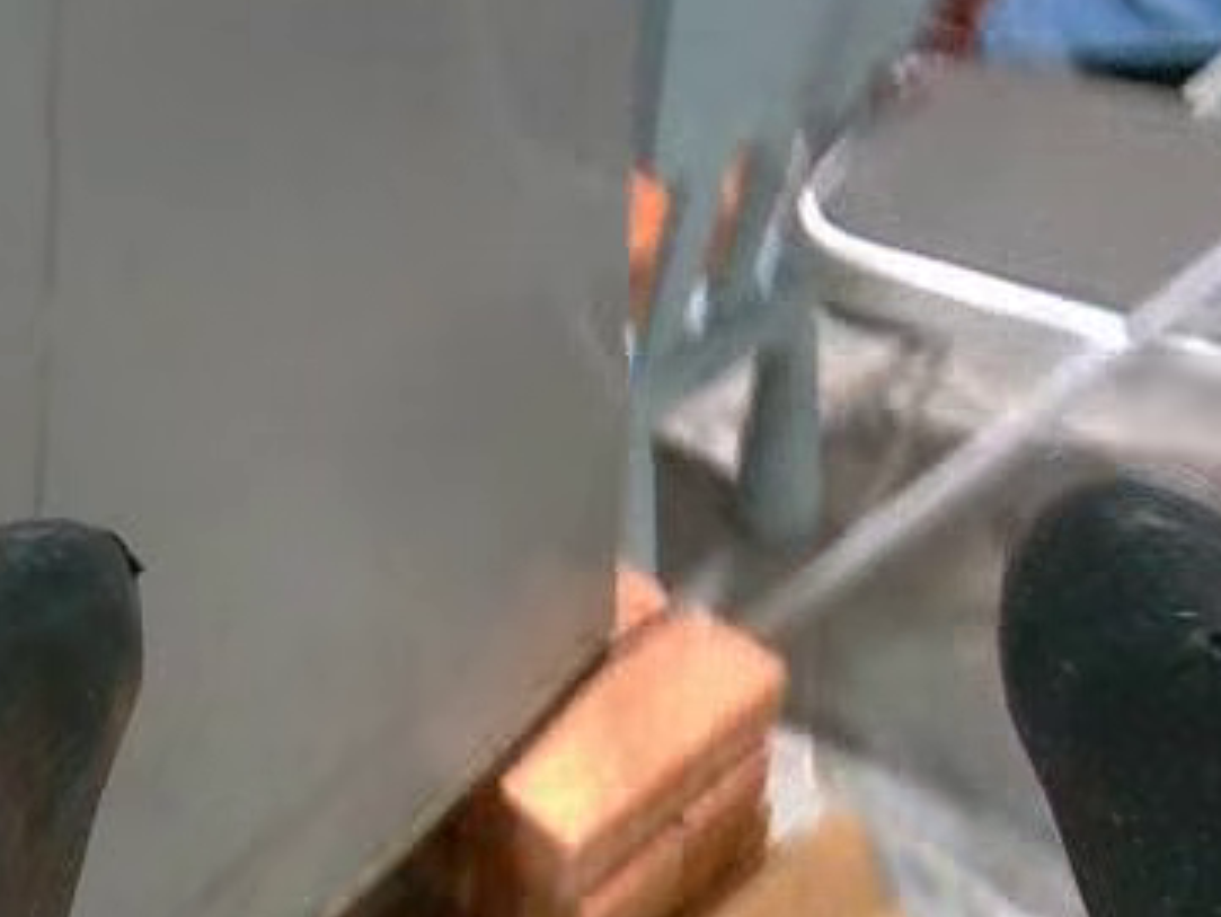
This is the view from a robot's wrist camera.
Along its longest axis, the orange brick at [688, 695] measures 21.6 centimeters.
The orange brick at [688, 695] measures 9.1 centimeters across.
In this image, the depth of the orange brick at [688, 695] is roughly 87.7 centimeters.
